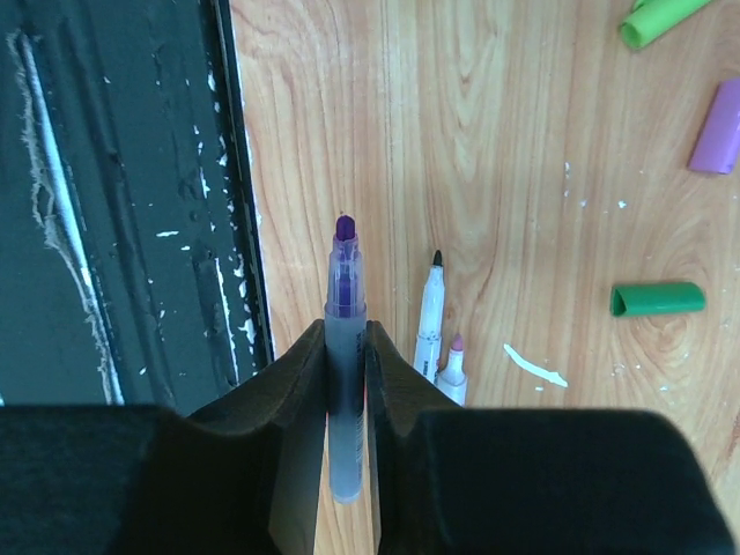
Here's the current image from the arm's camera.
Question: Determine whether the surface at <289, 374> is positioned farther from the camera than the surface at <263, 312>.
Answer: no

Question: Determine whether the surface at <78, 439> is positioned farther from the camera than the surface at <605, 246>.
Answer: no

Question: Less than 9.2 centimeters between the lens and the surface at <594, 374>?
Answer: no

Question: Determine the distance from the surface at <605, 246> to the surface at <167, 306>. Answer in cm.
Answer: 17.8 centimeters

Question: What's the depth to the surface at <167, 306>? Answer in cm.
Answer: 18.6 centimeters

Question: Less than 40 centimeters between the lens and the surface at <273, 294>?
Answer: yes

